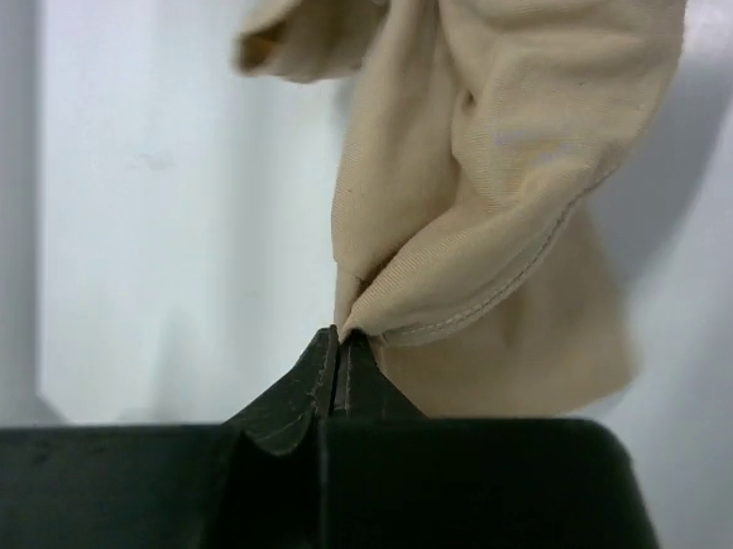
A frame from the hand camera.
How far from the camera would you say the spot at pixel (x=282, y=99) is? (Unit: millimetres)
328
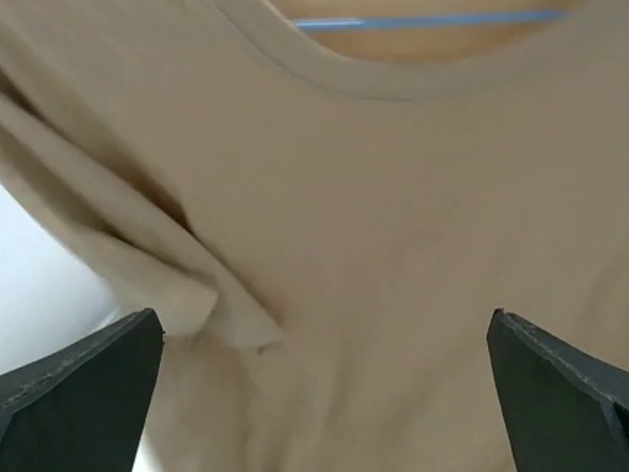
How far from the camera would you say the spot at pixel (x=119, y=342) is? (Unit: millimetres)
125
